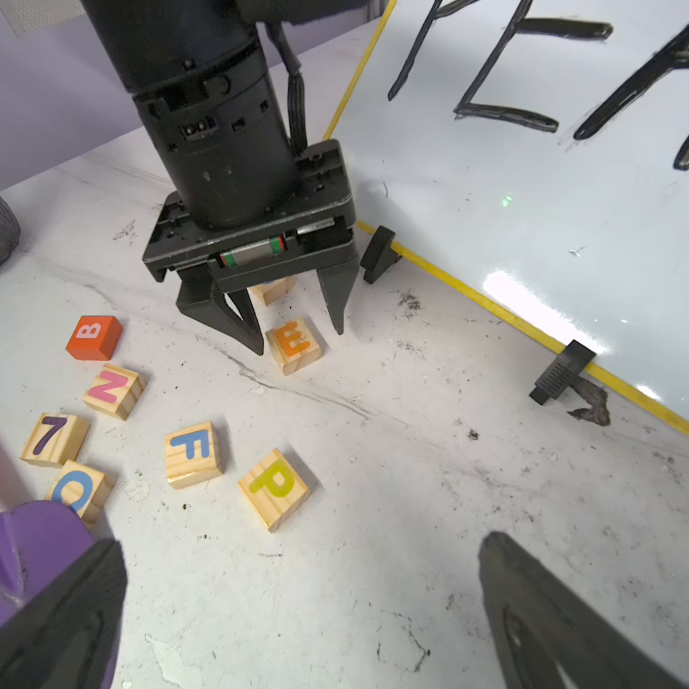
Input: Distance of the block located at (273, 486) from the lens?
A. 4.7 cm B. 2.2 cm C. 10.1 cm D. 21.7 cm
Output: D. 21.7 cm
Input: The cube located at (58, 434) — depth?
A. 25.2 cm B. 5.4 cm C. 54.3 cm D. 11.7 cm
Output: A. 25.2 cm
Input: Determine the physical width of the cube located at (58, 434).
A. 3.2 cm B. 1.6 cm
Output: A. 3.2 cm
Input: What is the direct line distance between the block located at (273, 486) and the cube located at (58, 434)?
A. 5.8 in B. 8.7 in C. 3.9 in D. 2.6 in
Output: A. 5.8 in
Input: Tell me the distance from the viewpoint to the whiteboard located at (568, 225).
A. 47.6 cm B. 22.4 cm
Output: B. 22.4 cm
